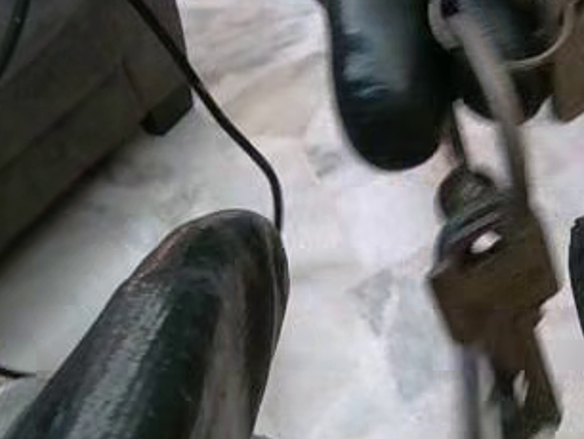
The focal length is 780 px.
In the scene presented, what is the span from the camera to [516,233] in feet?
0.324

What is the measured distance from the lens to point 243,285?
3.35 inches

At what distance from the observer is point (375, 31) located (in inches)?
4.03

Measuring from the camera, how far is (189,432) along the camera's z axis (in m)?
0.064

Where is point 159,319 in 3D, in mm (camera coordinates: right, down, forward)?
(-12, 9, 71)

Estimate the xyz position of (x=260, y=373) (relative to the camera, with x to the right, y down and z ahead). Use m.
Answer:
(-0.003, 0.018, 0.090)

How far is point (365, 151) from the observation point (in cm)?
10.3

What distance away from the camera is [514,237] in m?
0.099

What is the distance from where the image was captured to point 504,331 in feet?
0.342

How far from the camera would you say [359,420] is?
1.041m

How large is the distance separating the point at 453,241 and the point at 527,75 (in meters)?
0.024

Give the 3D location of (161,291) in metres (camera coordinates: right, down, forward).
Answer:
(-0.012, 0.007, 0.075)

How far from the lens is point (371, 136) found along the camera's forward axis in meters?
0.101

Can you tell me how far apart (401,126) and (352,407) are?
3.287 ft
